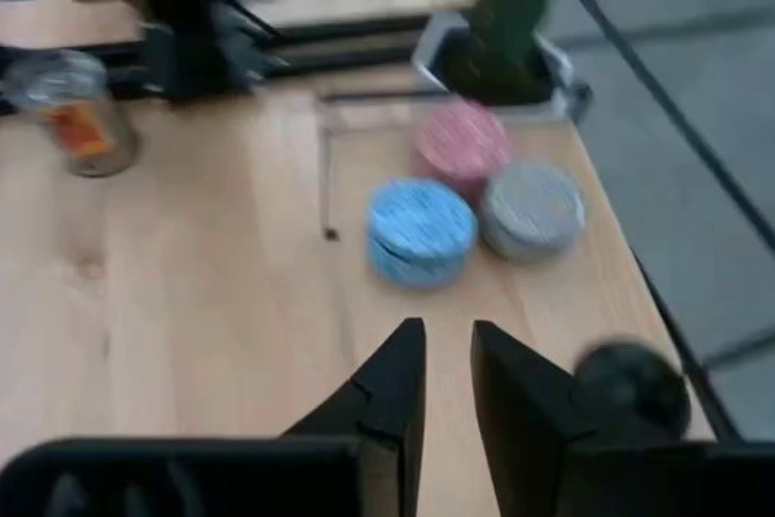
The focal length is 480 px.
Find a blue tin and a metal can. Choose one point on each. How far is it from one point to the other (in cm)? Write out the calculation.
Blue tin: pixel (421, 218), depth ~ 26.4 cm
Metal can: pixel (54, 81), depth ~ 40.4 cm
Gap in the image plane ~ 33.8 cm
Depth gap = 40.4 - 26.4 = 14.0 cm
Straight-line distance = sqrt(gap in the image plane**2 + depth gap**2) = sqrt(33.8**2 + 14.0**2) = 36.6 cm
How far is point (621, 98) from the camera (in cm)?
182.3
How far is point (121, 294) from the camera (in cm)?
41.7
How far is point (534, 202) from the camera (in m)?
0.283
